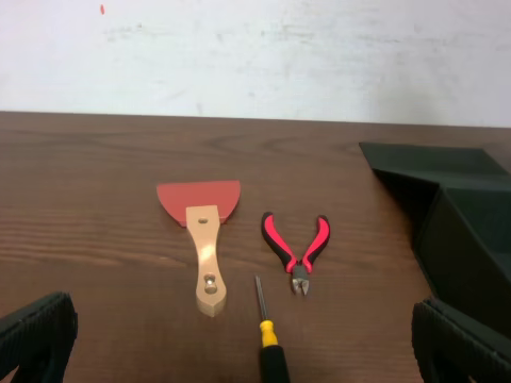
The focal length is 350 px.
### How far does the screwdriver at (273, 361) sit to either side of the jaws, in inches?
right 0.8 inches

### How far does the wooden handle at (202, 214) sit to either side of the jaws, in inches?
left 1.8 inches

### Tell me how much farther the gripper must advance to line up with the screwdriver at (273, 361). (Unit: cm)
9.3 centimetres

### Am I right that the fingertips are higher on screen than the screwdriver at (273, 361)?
yes

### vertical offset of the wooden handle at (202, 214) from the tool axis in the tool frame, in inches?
down 4.3 inches

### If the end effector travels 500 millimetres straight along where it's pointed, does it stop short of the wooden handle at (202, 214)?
no

